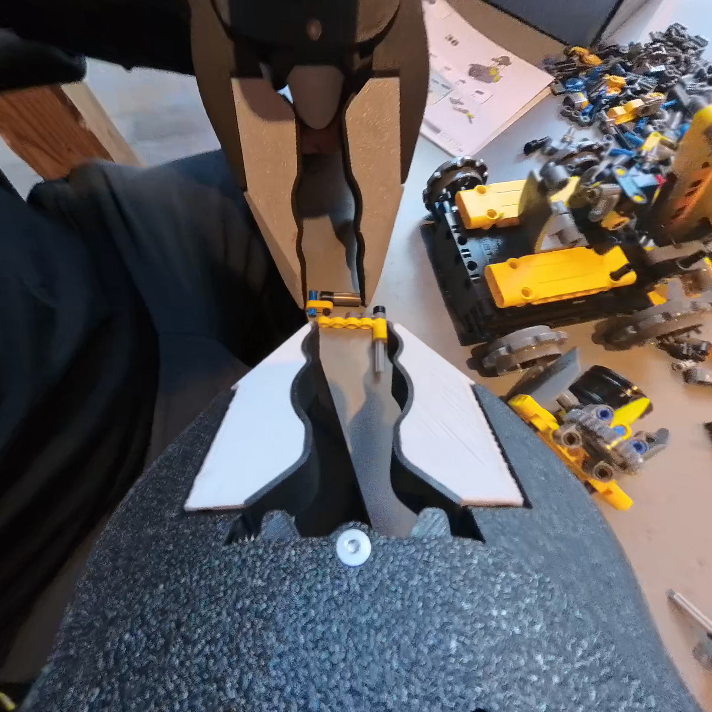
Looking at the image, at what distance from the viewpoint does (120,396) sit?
20.6 cm

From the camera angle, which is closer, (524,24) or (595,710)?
(595,710)

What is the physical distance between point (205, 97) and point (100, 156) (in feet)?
3.20

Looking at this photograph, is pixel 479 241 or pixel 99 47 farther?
pixel 99 47

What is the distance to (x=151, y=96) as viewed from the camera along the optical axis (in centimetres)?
119.1

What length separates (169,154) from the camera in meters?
1.10

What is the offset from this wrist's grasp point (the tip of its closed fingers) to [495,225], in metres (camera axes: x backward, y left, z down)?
(-0.013, -0.078, -0.058)

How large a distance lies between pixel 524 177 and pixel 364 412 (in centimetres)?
21.2

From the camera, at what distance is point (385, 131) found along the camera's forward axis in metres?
0.14

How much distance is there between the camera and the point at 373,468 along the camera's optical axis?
0.498 feet

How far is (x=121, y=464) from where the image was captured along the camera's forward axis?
21.1 cm

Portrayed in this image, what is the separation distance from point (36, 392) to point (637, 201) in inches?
12.08

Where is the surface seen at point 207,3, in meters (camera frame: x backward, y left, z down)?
(-0.112, 0.056, -0.132)

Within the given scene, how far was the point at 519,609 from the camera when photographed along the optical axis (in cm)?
4.5

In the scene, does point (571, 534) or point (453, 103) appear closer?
point (571, 534)

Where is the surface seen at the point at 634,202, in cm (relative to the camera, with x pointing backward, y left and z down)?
(-13.2, -12.3, -6.8)

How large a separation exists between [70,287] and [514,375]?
27.8 centimetres

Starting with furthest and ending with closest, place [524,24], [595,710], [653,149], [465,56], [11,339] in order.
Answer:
[524,24], [465,56], [653,149], [11,339], [595,710]

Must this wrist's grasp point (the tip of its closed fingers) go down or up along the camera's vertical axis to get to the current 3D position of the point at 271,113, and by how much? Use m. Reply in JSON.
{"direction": "up", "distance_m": 0.090}

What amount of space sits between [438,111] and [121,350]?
302 millimetres

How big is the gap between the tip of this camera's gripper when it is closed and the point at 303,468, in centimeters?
9.3

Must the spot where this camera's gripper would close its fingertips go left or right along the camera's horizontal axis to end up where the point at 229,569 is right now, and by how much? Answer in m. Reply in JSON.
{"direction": "left", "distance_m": 0.020}

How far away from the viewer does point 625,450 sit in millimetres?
108

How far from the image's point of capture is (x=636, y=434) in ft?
0.48

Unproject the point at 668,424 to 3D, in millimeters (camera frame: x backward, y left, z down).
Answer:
(-166, -174, 38)

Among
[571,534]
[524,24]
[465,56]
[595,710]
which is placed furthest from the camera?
[524,24]

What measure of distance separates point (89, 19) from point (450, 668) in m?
0.38
